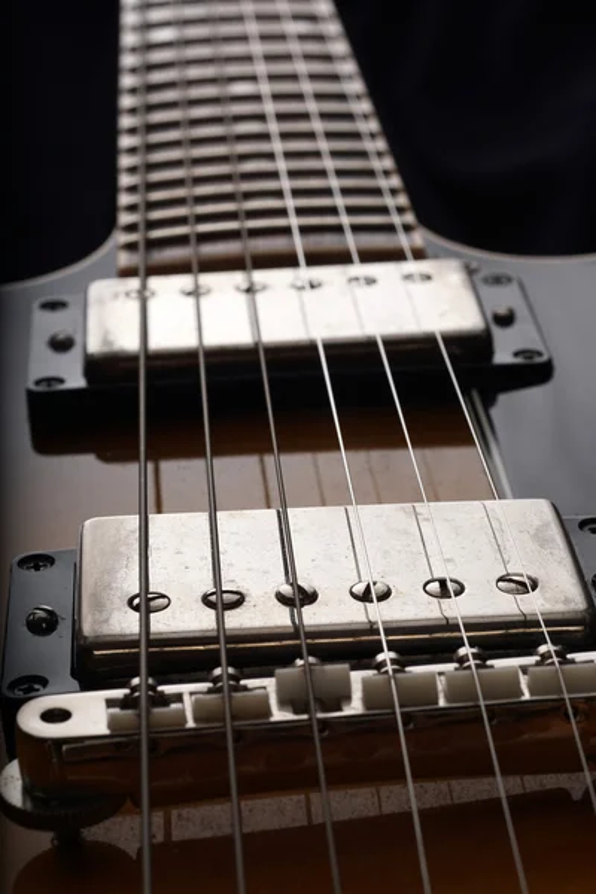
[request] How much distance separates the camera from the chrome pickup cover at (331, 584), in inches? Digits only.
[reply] 10.6
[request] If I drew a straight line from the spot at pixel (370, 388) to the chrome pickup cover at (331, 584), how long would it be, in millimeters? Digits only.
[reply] 64
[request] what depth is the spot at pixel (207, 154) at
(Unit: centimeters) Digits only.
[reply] 40.3
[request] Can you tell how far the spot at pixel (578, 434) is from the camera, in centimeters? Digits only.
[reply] 31.8
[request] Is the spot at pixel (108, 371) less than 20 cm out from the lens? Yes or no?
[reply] no
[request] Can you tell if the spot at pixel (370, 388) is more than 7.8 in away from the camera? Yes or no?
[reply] yes
